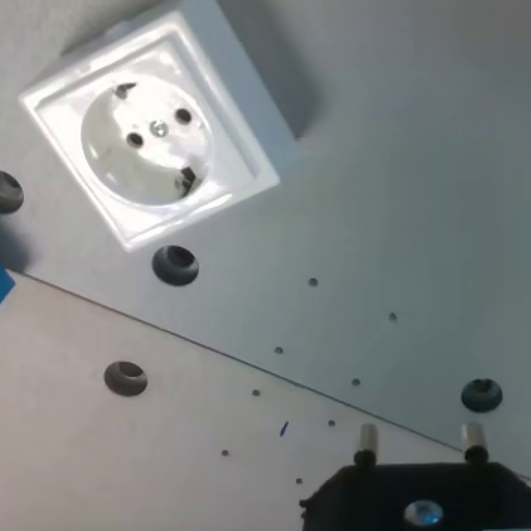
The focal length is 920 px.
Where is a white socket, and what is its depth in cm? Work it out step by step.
Location: (138, 109)
Edge pixels: (74, 176), (255, 71)
Size in the image = √((255 - 74)² + (176 - 71)²) = 209 px
Real size ≈ 7.1 cm
Depth = focal length × real size / size in the image = 920 × 7.1 / 209 = 31.3 cm
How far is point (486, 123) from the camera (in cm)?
33.7
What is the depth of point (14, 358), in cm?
38.4
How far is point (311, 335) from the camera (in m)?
0.38
